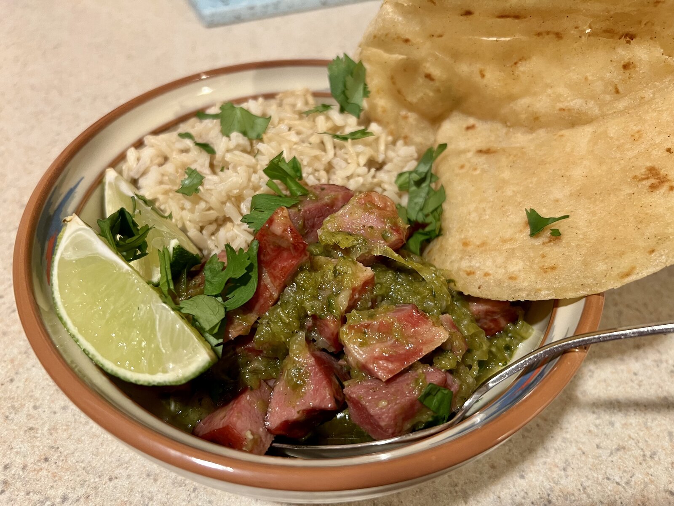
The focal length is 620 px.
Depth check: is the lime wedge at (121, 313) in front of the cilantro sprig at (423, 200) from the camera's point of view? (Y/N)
Y.
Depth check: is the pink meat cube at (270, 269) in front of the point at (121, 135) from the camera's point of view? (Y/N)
Y.
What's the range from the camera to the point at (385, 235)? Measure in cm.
Roughly 18.8 cm.
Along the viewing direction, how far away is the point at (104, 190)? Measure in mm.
The point at (104, 190) sits about 200 mm away.
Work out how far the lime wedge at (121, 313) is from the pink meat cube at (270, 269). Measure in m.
Just about 0.042 m.
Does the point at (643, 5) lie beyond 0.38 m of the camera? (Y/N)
N.
